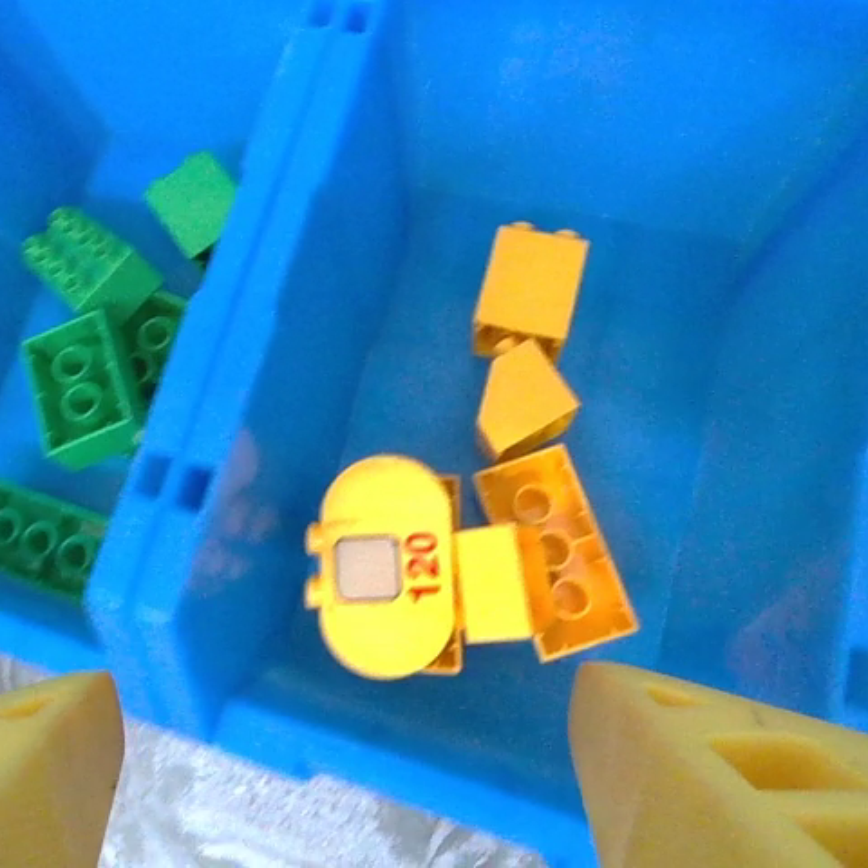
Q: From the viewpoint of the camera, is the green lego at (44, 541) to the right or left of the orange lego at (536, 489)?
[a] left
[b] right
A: [a] left
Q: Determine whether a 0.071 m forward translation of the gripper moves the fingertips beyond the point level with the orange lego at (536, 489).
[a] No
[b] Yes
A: [a] No
